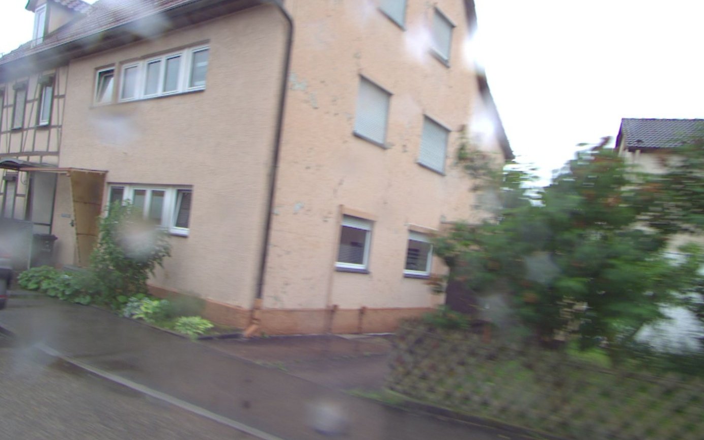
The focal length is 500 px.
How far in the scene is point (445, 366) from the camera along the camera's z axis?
6971 mm

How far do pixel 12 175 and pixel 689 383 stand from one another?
17.7 meters

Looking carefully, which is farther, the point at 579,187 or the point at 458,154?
the point at 458,154

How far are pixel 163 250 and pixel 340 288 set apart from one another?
362cm

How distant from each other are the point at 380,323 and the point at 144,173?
621 cm

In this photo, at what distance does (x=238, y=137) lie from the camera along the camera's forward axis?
30.0ft

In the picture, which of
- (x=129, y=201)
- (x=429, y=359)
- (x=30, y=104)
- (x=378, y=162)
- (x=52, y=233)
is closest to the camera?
(x=429, y=359)

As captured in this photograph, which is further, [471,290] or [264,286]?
[264,286]

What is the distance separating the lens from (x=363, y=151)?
1086 cm

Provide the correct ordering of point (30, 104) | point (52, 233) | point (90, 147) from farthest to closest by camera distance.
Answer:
point (30, 104), point (52, 233), point (90, 147)

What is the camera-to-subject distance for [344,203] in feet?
34.3

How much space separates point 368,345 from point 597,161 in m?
5.75

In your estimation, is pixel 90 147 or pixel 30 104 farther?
pixel 30 104

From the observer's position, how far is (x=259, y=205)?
8642mm

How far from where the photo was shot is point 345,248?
10859mm

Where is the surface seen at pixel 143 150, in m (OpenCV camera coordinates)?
(-4.58, -1.45, 11.02)

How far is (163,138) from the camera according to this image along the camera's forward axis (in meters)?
10.6

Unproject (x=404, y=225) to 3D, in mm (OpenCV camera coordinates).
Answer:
(1297, 134, 12464)

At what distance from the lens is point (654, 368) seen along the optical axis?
209 inches

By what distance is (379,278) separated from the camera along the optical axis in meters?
11.7

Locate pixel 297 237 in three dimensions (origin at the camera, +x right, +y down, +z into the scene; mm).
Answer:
(-1035, 310, 9367)

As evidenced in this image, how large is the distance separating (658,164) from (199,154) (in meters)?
7.55

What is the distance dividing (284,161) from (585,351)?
561cm
